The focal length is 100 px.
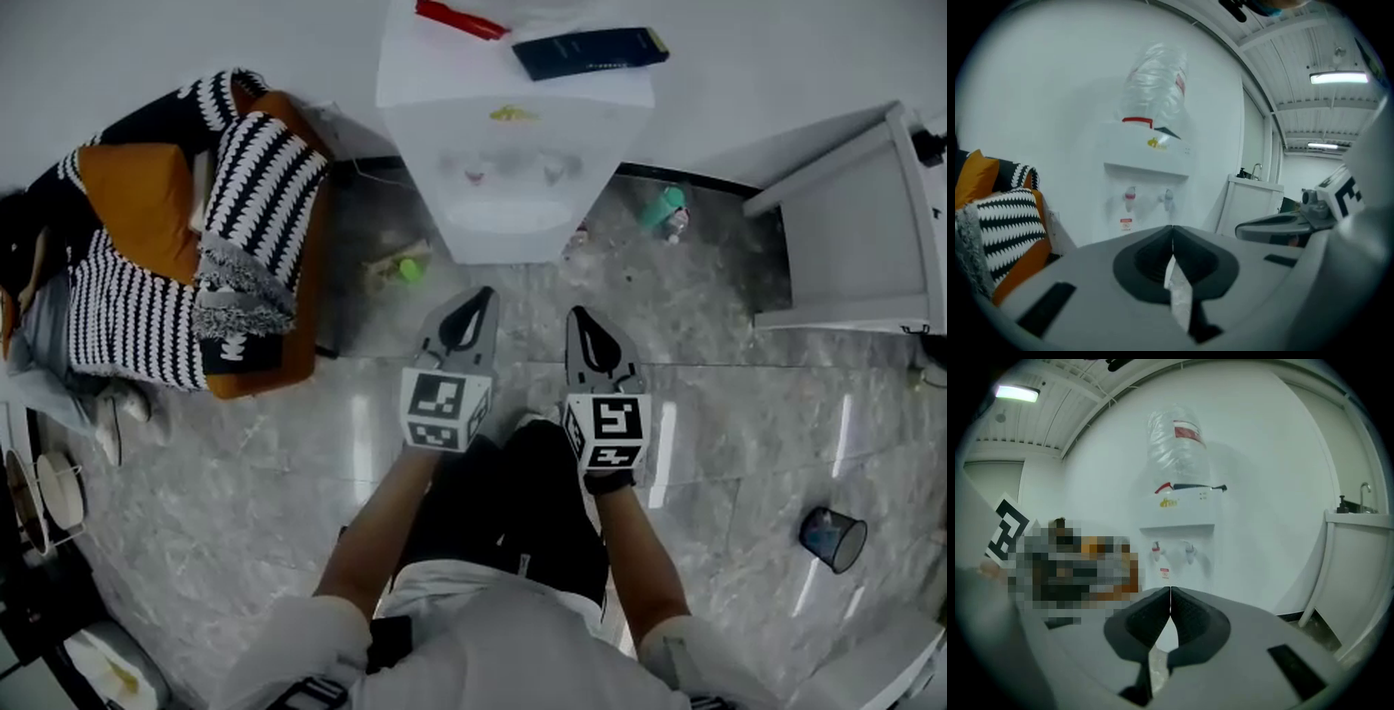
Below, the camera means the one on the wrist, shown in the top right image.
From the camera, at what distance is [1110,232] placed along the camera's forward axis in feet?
0.822

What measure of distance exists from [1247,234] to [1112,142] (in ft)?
0.988

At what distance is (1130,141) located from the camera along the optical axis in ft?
0.755

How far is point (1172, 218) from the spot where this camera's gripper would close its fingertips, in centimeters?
26.9

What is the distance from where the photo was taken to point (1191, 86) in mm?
655

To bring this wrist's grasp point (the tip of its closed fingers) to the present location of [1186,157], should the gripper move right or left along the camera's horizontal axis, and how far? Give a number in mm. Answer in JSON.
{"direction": "right", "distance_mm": 31}

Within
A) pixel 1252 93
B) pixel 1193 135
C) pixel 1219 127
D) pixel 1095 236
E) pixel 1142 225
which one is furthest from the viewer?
pixel 1252 93

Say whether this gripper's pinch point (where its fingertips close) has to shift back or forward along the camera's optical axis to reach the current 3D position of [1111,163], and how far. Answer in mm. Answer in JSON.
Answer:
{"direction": "forward", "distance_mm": 110}

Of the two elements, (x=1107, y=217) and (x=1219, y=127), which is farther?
(x=1219, y=127)

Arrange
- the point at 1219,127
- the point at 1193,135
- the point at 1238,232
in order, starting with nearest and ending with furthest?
the point at 1238,232, the point at 1193,135, the point at 1219,127

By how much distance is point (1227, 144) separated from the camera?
36.16 inches

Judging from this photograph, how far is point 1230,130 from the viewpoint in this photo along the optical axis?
92.5 centimetres

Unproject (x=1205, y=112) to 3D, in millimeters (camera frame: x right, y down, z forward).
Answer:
(257, -509, 744)

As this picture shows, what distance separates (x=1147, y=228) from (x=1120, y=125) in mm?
313

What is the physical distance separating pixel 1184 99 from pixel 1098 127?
0.434 meters

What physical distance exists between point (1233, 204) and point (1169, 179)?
33.77 inches

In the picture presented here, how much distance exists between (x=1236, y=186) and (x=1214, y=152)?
393mm

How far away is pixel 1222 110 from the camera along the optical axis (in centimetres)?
84.2

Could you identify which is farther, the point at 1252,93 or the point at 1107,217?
the point at 1252,93

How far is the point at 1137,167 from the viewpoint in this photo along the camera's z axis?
0.246m

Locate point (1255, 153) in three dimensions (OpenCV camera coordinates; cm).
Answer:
(163.5, -42.0, 173.5)

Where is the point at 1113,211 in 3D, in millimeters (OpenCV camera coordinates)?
(-167, 102, 256)

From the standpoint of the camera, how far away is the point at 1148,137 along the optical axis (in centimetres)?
25.1

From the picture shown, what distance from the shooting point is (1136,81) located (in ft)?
0.875

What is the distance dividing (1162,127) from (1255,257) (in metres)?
0.341

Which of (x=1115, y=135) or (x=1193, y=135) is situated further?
(x=1193, y=135)

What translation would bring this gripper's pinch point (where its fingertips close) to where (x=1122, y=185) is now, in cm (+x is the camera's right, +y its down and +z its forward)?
(-14.6, -2.7, 15.3)
